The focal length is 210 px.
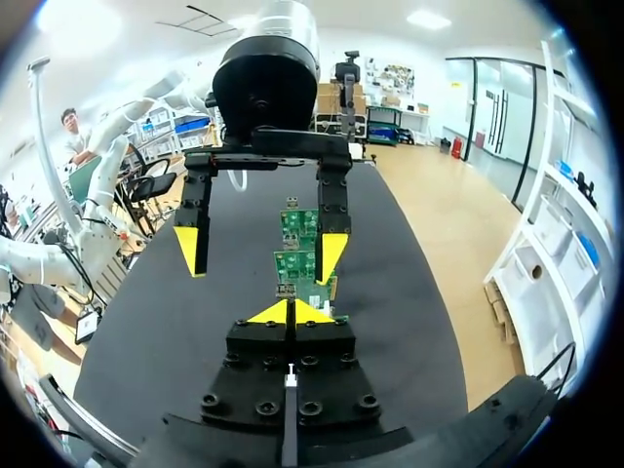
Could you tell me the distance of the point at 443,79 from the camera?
2.700 meters

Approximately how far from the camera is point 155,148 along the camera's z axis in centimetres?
370.9

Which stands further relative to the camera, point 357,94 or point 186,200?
point 357,94

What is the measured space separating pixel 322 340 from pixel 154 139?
3.624 metres

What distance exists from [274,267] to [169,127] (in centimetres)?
495.2

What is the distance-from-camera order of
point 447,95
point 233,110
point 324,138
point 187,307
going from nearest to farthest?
point 233,110 < point 324,138 < point 187,307 < point 447,95

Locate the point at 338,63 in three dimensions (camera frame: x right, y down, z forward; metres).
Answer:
(0.444, -1.871, 1.765)

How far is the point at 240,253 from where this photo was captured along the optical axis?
41.8 cm

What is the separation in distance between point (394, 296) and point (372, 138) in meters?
3.699

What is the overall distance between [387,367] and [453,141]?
4508 millimetres

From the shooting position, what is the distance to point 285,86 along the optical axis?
0.103 metres

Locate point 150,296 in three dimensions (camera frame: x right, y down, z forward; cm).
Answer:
(-30.6, 14.1, 32.5)

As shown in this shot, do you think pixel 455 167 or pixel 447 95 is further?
pixel 447 95

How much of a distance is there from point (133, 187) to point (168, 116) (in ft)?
11.234

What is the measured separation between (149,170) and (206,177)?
2405 millimetres

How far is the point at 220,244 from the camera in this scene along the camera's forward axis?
44.6cm

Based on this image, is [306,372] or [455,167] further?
[455,167]

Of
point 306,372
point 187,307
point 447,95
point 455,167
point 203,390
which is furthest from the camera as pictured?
point 447,95

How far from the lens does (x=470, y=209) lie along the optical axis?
1.736m

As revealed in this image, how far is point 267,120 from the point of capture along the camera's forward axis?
13.4 centimetres

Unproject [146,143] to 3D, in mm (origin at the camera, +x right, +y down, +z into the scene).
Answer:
(-2339, -1291, 2315)

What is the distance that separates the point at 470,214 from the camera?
1.666 meters

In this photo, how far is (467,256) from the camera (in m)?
1.249
